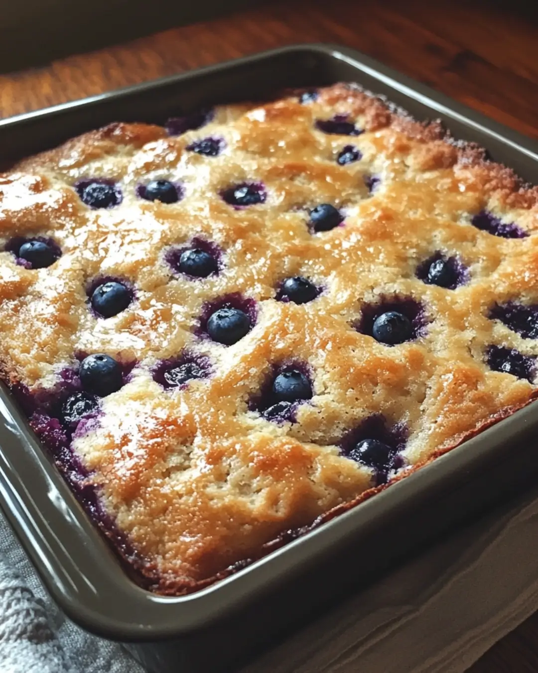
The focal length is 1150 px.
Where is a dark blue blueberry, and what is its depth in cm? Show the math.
Location: (497, 226)
Endpoints: (472, 217), (527, 236)
Size in pixels = √((527 − 472)² + (236 − 217)²) = 58 px
Real size ≈ 2.2 cm
Depth = focal length × real size / size in pixels = 1150 × 2.2 / 58 = 43.6 cm
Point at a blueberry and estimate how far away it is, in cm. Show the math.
Location: (337, 126)
Endpoints: (315, 123), (361, 131)
Size in pixels = √((361 − 315)² + (131 − 123)²) = 47 px
Real size ≈ 1.9 cm
Depth = focal length × real size / size in pixels = 1150 × 1.9 / 47 = 46.5 cm
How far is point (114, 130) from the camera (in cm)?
46.9
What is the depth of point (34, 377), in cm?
36.9
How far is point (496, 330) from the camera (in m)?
0.39
